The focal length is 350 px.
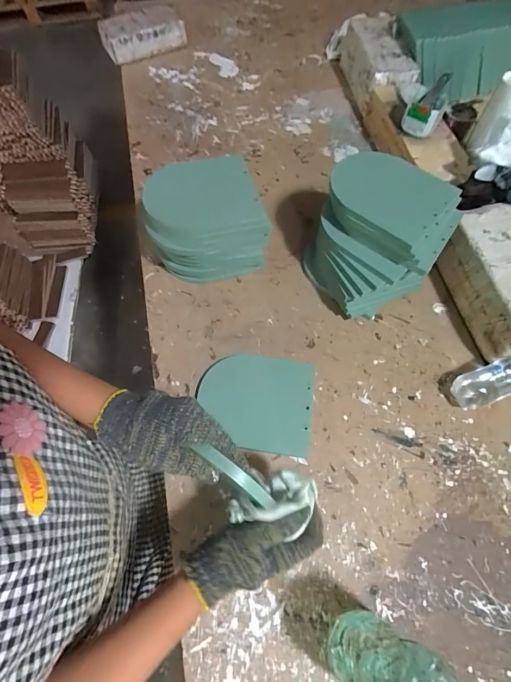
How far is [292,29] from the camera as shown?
41.61 inches

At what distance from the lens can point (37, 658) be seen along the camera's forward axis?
0.698ft

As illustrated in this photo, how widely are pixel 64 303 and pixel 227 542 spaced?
4.607 feet

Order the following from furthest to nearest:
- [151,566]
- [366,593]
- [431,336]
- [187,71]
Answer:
1. [187,71]
2. [431,336]
3. [151,566]
4. [366,593]

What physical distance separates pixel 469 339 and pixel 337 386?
0.825 feet

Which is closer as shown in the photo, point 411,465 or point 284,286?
point 411,465

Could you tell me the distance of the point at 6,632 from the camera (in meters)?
0.18

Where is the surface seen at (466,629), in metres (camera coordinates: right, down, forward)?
(0.263, 0.360, 0.427)

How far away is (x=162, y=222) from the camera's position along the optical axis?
0.56 metres

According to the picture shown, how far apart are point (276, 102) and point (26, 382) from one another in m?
0.89

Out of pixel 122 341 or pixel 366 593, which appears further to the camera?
pixel 122 341

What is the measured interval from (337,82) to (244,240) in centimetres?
67.2

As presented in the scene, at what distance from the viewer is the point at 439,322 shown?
0.62m

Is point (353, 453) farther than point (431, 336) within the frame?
No

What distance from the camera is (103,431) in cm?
34.3

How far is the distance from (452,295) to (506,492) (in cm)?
32.8

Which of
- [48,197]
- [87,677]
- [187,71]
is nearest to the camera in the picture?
[87,677]

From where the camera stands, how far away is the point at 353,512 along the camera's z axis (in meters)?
0.48

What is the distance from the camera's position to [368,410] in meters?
0.55

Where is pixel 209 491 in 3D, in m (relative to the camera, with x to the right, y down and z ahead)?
(-0.065, 0.210, 0.474)

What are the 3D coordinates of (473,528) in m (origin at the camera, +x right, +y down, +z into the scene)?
(0.300, 0.259, 0.479)

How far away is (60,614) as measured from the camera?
0.24m

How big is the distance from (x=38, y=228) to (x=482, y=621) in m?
1.86
